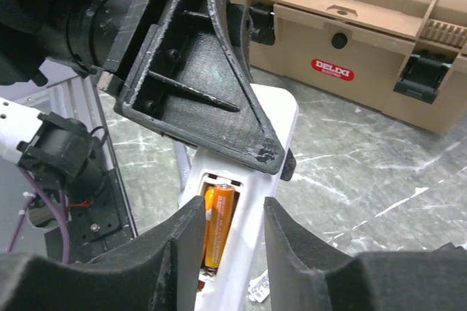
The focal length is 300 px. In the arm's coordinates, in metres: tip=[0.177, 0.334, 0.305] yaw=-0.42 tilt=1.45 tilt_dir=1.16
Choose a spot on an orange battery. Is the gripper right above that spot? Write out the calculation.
Orange battery: pixel (223, 193)
Going straight down, the gripper lands at: (233, 202)
Gap right in the image ≈ -0.005 m
Gap up in the image ≈ 0.004 m
Image right, in the arm's axes = (cos(yaw), sin(yaw)) = (cos(-0.42), sin(-0.42)) = (0.913, -0.408)
Image up, in the arm's axes = (-sin(yaw), cos(yaw)) = (0.408, 0.913)
Move = gap right × image right + gap up × image up = -0.005 × (0.913, -0.408) + 0.004 × (0.408, 0.913) = (-0.003, 0.006) m
New position = tip + move = (0.177, 0.334) + (-0.003, 0.006) = (0.174, 0.340) m
Length of the move = √((-0.003)² + 0.006²) = 0.007 m
Lined up (within 0.02 m)? 0.007 < 0.02, so yes
